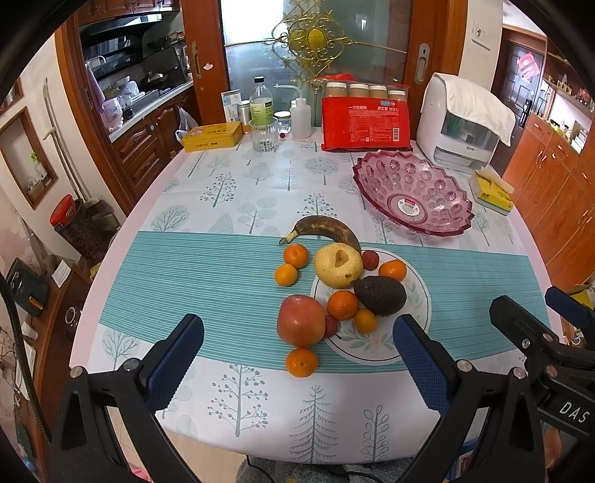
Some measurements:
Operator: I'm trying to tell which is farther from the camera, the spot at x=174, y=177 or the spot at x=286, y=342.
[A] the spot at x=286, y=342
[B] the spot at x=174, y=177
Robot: B
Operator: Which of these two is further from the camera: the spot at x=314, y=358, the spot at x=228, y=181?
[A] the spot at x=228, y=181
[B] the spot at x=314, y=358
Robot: A
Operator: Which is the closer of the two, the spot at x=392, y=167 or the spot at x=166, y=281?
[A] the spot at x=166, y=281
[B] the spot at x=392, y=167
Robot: A
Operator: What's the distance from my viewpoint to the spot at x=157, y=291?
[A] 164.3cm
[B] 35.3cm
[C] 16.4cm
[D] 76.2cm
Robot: B
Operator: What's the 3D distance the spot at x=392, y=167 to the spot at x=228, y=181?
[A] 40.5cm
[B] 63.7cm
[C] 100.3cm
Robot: A
